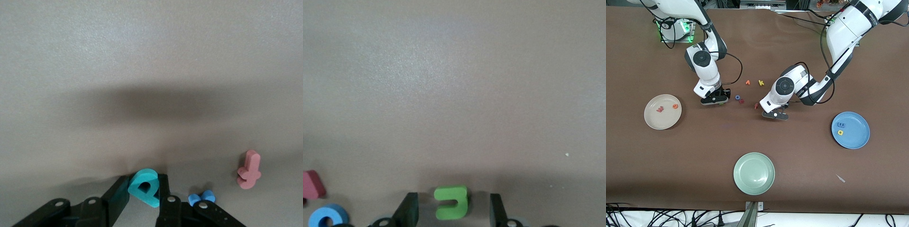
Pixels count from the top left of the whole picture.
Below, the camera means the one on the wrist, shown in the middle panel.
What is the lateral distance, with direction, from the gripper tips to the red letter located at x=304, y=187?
Something like 11.1 cm left.
